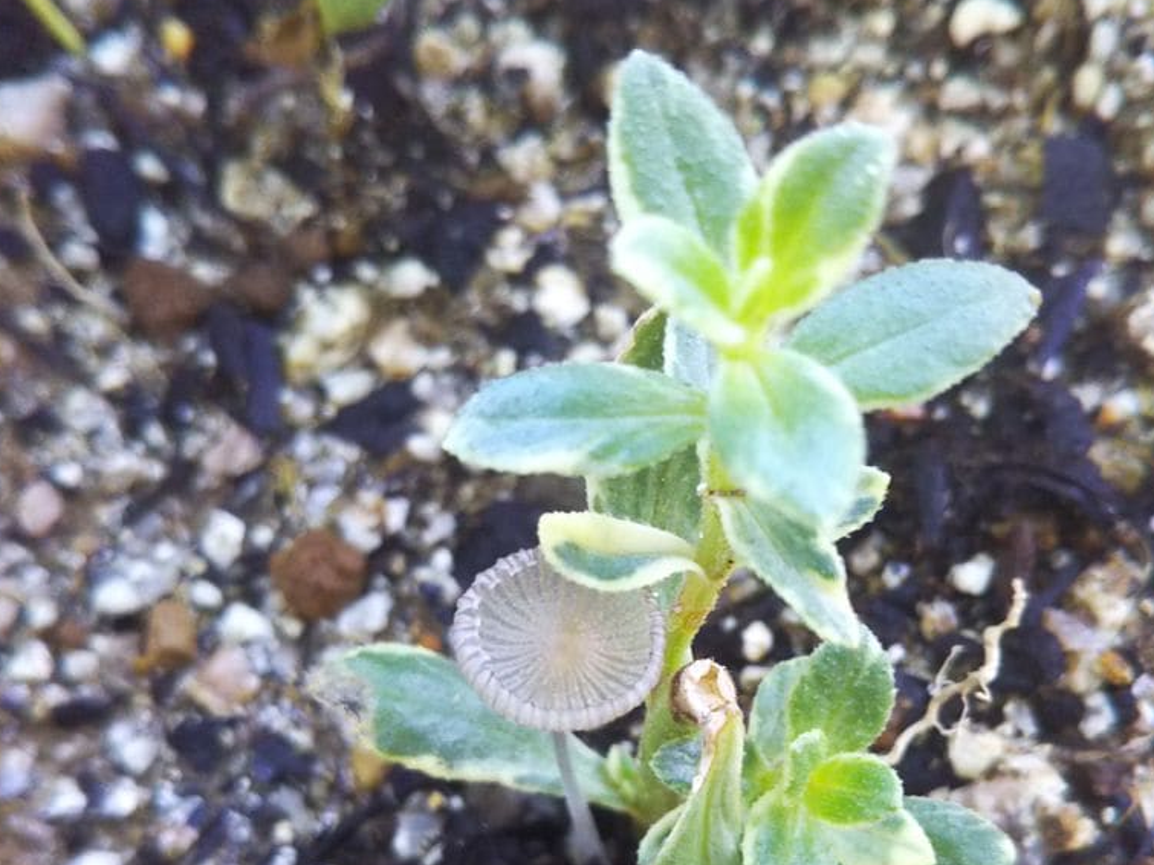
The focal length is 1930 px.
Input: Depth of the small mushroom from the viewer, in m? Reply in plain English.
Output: 0.16 m, roughly.
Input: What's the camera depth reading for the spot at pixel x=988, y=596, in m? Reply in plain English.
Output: Close to 0.21 m.
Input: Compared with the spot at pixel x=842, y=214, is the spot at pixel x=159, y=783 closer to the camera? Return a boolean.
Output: False
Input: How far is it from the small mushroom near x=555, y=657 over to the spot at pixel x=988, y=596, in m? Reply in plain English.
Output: I'd say 0.07 m.
